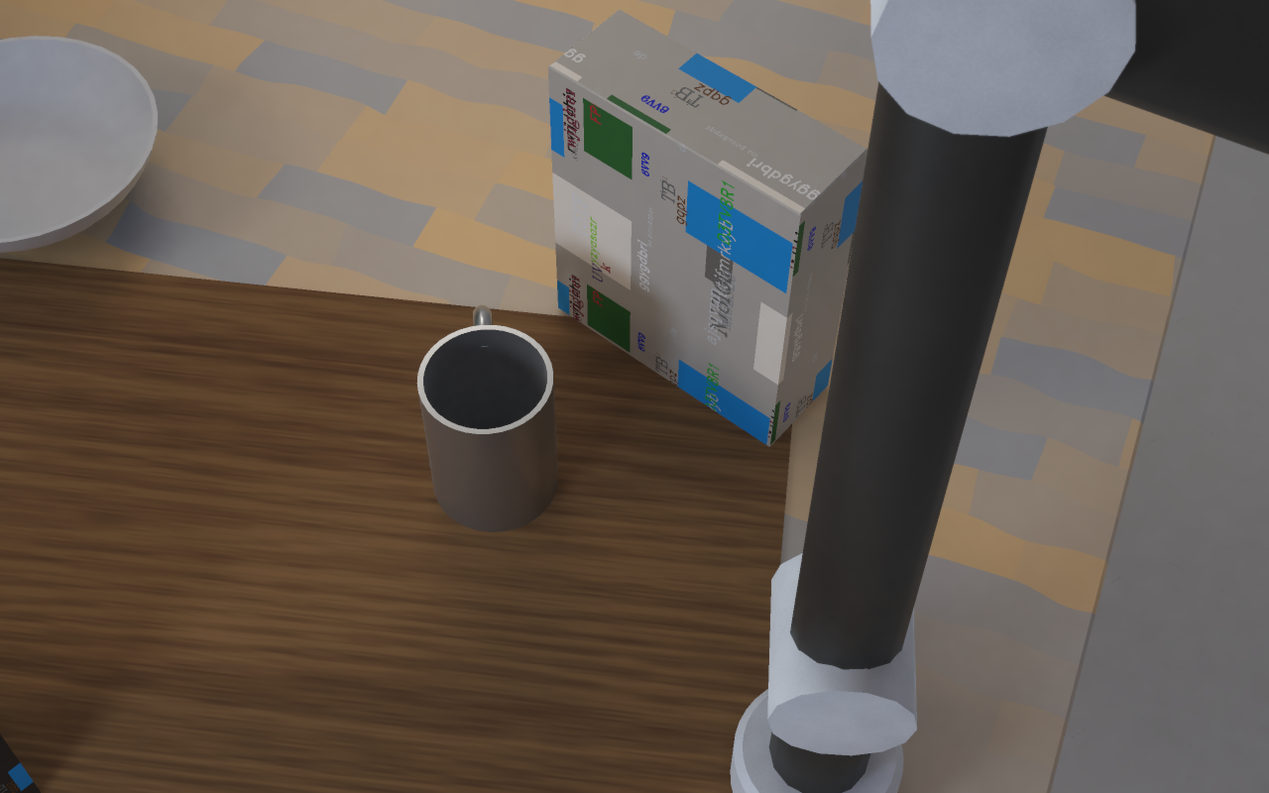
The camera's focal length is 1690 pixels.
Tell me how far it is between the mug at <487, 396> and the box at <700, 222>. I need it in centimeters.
Approx. 16 cm.
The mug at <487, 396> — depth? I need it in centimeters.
Approx. 92 cm.
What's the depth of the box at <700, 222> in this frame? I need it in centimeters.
Approx. 84 cm.
